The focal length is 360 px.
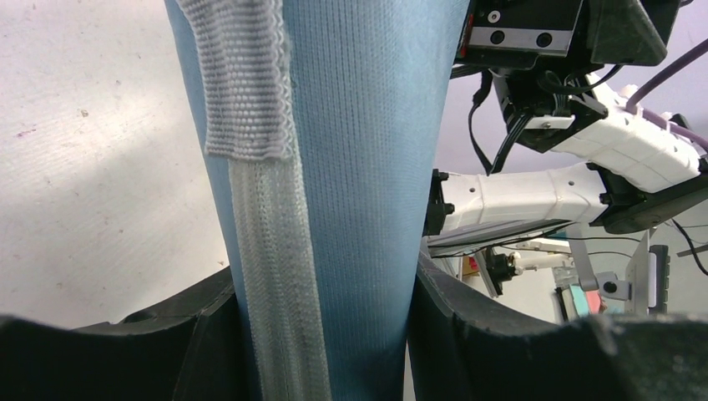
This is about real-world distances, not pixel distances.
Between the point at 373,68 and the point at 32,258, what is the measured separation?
9.75 inches

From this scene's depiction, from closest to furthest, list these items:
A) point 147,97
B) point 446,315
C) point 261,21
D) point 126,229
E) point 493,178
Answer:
point 261,21 < point 446,315 < point 126,229 < point 147,97 < point 493,178

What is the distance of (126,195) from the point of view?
268 millimetres

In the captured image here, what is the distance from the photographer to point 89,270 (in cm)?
23.4

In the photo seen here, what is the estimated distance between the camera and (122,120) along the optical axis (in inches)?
11.06

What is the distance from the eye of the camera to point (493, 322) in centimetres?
6.5

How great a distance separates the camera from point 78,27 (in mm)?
271

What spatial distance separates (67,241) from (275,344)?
0.221 m

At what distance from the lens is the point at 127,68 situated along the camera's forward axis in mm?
297

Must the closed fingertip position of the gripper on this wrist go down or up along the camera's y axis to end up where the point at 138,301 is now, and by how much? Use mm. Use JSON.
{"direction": "down", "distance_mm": 52}

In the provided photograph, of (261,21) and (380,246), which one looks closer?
(261,21)

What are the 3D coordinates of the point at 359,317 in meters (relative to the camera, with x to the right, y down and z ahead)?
(0.002, 0.025, 0.082)

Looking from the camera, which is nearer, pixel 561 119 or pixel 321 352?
pixel 321 352

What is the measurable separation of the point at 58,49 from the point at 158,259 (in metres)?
0.165

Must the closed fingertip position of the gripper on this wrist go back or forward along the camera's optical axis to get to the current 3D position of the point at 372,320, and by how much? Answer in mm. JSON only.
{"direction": "back", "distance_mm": 65}

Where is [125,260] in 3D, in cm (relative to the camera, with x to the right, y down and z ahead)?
(-16.1, 3.9, 25.5)

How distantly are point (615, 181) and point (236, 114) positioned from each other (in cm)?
48.8

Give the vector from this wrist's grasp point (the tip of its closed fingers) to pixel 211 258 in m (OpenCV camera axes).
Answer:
(-0.119, 0.030, 0.170)

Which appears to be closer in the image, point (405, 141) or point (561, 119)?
point (405, 141)

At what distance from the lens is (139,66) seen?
30.7 centimetres

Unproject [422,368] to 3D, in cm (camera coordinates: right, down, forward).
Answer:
(2.0, 4.6, 10.2)

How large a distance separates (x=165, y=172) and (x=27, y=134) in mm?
93

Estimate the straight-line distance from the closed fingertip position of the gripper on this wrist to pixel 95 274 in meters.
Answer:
0.188

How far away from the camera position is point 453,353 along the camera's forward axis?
71 mm

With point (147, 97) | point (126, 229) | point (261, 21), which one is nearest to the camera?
point (261, 21)

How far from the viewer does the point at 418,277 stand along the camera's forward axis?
0.340ft
